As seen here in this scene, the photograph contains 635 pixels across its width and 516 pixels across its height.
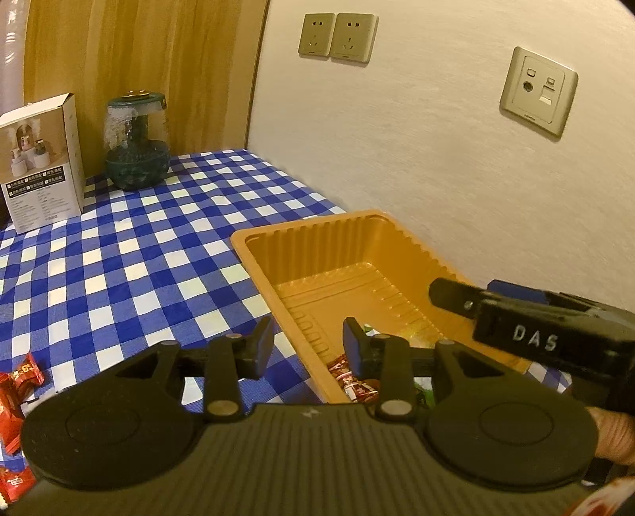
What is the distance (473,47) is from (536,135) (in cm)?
13.5

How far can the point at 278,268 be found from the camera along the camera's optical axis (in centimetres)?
32.9

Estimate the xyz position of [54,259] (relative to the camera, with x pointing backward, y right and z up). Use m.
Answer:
(-0.289, -0.341, -0.012)

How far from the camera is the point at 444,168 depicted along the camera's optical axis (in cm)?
35.7

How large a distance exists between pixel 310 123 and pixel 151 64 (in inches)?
13.44

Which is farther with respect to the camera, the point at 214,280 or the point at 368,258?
the point at 368,258

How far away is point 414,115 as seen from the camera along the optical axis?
364mm

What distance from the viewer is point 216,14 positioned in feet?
1.444

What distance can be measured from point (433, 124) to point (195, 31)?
19.12 inches

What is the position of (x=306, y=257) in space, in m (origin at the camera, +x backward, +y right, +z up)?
(-0.345, -0.002, -0.008)

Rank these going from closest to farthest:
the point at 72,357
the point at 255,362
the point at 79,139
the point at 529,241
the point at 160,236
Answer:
the point at 255,362
the point at 72,357
the point at 529,241
the point at 160,236
the point at 79,139

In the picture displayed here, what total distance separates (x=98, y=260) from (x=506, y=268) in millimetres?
526

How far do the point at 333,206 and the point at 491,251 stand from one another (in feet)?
0.901

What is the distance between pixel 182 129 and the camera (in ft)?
1.842

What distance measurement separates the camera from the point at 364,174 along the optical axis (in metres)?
0.463

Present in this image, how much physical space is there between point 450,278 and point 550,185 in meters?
0.170

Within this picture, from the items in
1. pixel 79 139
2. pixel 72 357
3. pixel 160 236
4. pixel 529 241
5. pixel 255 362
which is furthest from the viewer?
pixel 79 139

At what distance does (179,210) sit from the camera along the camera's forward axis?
16.92 inches

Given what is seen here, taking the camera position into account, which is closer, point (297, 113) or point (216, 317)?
point (216, 317)

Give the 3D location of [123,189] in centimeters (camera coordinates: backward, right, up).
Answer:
(-44.9, -33.2, 11.0)

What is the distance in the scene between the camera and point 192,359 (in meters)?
0.089

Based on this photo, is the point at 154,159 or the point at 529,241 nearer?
the point at 529,241

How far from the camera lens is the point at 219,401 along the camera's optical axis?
6.2cm
